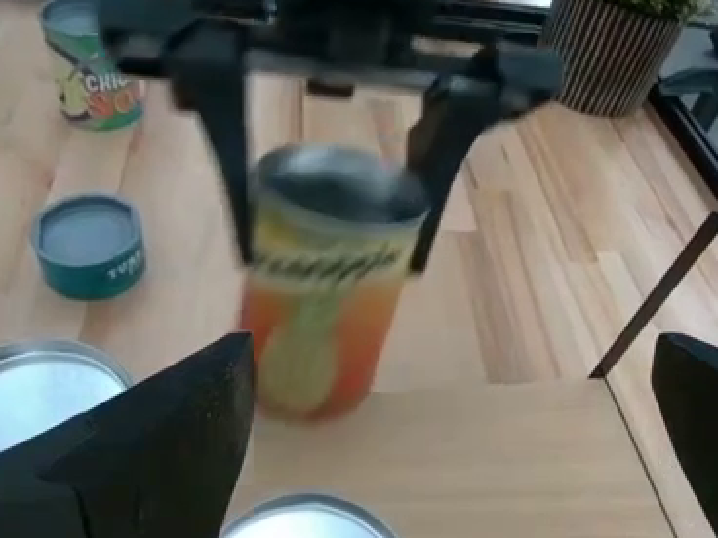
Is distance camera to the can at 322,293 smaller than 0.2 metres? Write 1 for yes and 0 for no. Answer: 0
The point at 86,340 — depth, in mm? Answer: 391
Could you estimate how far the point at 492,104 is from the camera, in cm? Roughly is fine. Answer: 26
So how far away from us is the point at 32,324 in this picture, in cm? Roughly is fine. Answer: 39
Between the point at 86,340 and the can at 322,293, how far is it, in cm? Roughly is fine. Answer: 21
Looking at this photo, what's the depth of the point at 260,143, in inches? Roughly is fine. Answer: 21
